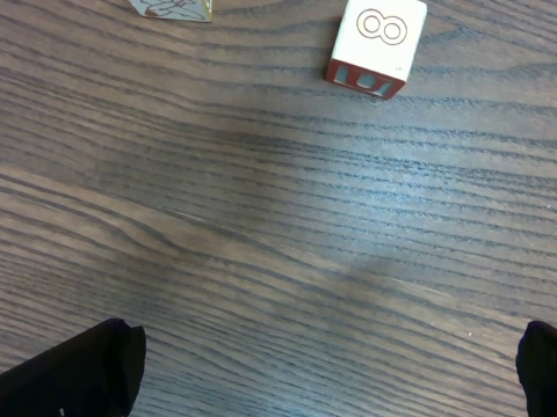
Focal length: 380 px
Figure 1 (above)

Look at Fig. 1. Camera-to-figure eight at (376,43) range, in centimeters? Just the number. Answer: 14
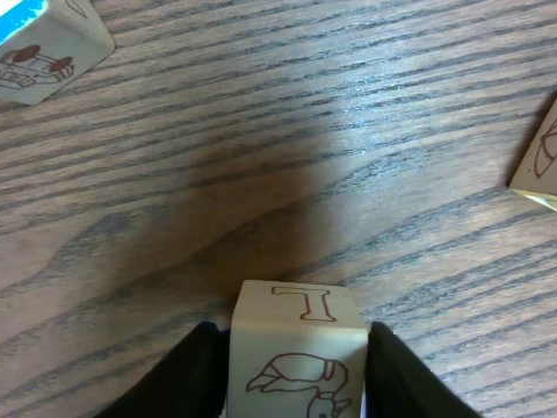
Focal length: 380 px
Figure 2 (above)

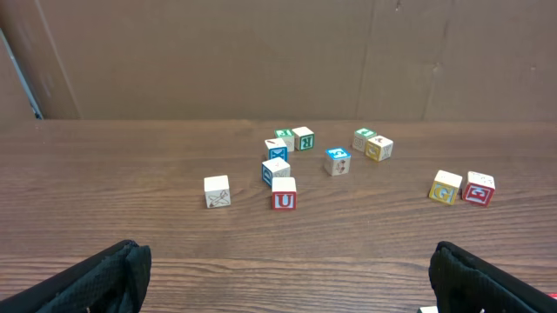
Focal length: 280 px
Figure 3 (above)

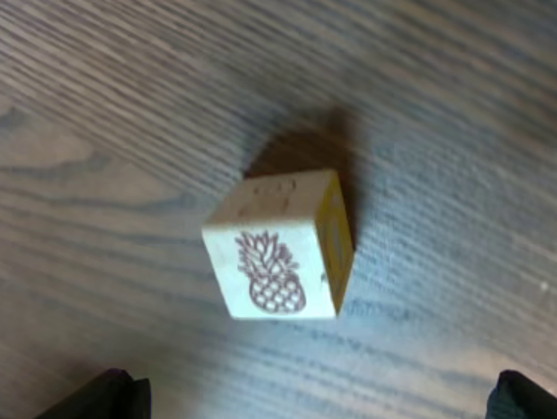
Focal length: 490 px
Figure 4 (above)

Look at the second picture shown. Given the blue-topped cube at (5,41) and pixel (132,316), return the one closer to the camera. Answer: blue-topped cube at (5,41)
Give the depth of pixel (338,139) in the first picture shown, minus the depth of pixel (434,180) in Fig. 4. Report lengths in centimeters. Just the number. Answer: 4
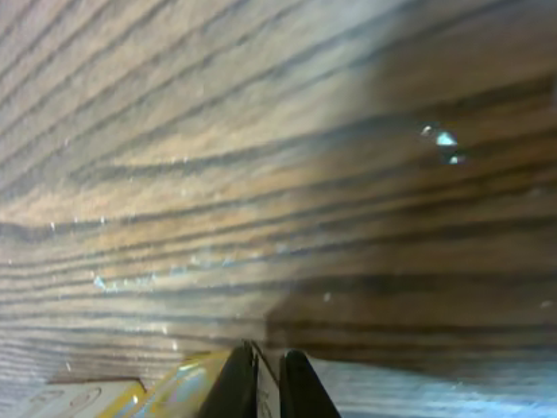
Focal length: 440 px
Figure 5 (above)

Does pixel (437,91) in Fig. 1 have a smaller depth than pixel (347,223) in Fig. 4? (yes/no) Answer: no
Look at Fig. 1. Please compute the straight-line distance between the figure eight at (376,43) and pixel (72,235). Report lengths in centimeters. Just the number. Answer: 15
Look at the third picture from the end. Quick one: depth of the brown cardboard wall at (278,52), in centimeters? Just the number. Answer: 56
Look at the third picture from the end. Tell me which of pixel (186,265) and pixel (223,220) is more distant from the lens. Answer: pixel (223,220)
